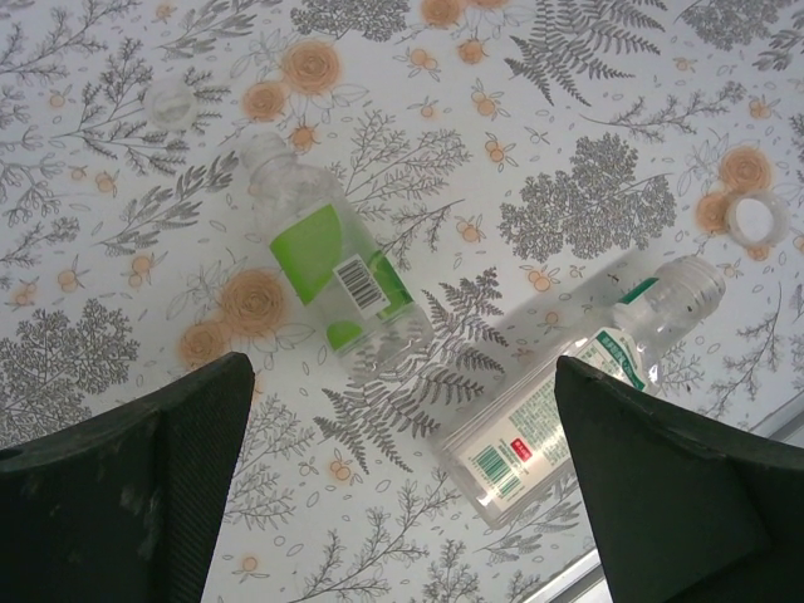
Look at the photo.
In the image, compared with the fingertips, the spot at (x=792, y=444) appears lower.
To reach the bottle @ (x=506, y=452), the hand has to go right.
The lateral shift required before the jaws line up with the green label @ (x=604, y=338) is 11.3 cm to the right.
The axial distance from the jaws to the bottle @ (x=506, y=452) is 2.6 cm.
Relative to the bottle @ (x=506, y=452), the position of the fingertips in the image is higher.
